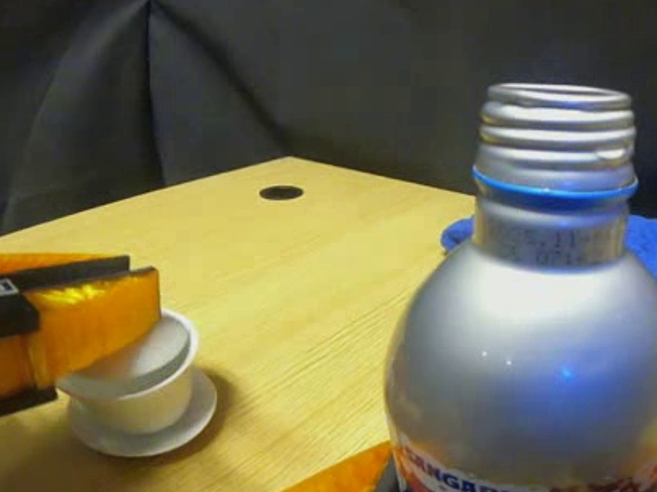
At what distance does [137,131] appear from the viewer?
83.8cm

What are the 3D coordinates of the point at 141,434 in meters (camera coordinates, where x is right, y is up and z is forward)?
(-0.104, -0.105, 0.239)

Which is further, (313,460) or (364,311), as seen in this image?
(364,311)

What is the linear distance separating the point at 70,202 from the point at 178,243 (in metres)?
0.483

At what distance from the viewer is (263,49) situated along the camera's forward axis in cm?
71.5

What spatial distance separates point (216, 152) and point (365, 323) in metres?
0.564

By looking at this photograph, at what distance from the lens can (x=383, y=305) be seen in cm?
36.6

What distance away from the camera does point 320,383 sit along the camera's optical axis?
28.8 centimetres

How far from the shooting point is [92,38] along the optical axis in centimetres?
72.3

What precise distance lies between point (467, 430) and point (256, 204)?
53.7 cm

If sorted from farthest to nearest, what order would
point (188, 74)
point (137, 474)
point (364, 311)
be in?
point (188, 74)
point (364, 311)
point (137, 474)

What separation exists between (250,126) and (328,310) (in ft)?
1.635

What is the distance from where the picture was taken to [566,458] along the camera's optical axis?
71 mm

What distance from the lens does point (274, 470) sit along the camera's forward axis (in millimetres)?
226

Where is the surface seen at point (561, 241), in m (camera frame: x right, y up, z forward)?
(0.036, 0.001, 0.074)

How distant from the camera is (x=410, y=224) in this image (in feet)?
1.692

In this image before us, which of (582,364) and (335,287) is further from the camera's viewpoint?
(335,287)

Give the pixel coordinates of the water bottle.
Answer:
[533, 383]
